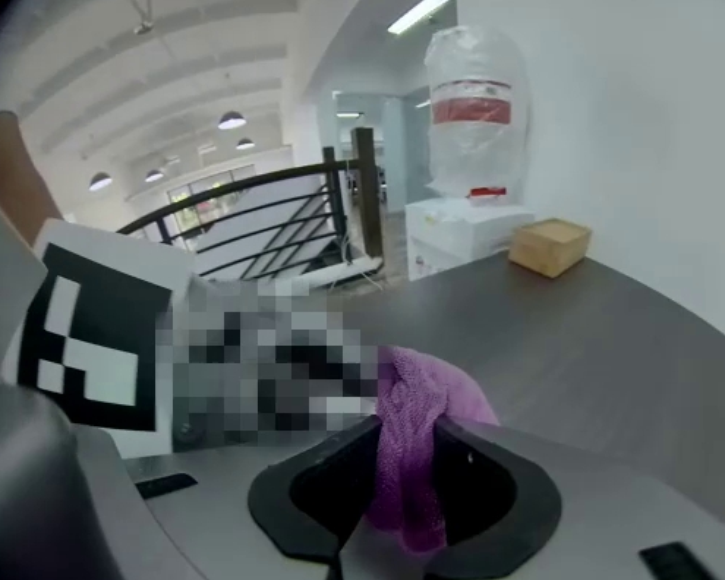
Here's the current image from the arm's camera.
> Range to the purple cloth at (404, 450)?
Around 85 millimetres.
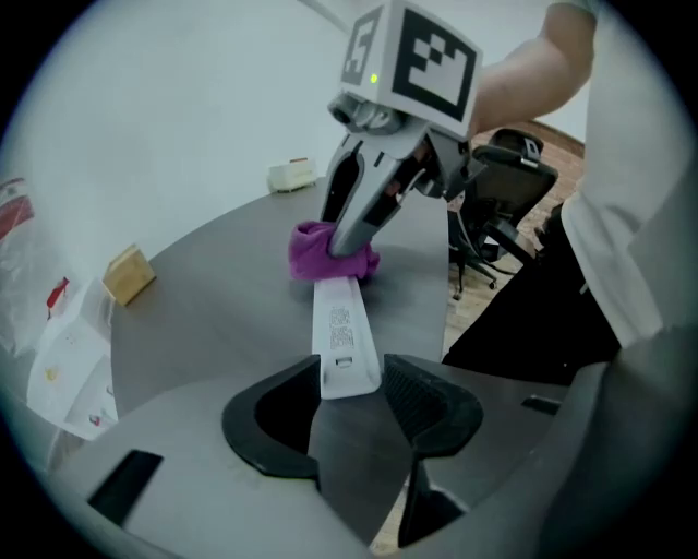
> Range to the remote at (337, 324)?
Around 123 millimetres.
